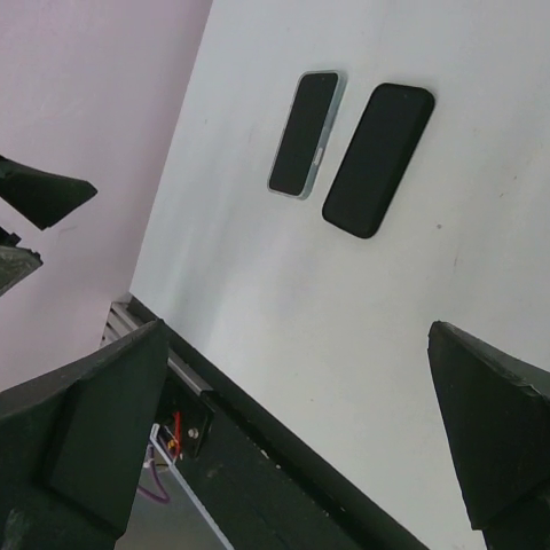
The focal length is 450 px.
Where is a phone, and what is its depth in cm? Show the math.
Location: (397, 114)
Opposite edges: (343, 229), (409, 86)
Span in pixels = sqrt((409 - 343)^2 + (229 - 86)^2) = 157 px
True span: about 14.8 cm
Distance from the camera = focal length * true span / span in pixels = 450 * 14.8 / 157 = 42.4 cm
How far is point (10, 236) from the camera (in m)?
0.381
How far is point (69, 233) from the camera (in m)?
0.786
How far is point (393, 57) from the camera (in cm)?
45.7
